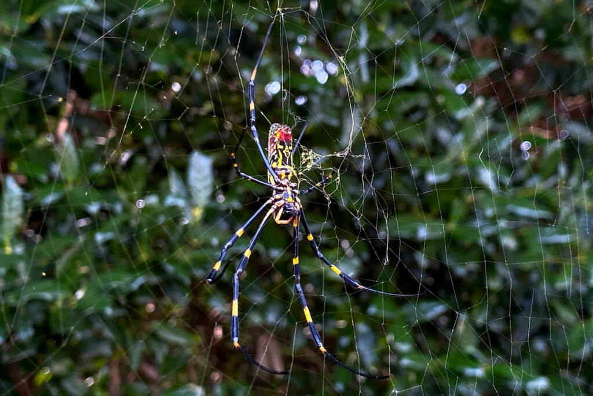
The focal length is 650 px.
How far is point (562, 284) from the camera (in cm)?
28.6
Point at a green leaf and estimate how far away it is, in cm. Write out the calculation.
Position in the image: (200, 182)
Opposite edges: (198, 221), (200, 152)
Apparent size = √((200 - 198)² + (221 - 152)²) = 69 px
Real size ≈ 3.2 cm
Distance from the camera = focal length × real size / apparent size = 650 × 3.2 / 69 = 30.1 cm
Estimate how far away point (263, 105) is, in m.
0.312
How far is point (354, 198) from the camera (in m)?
0.307
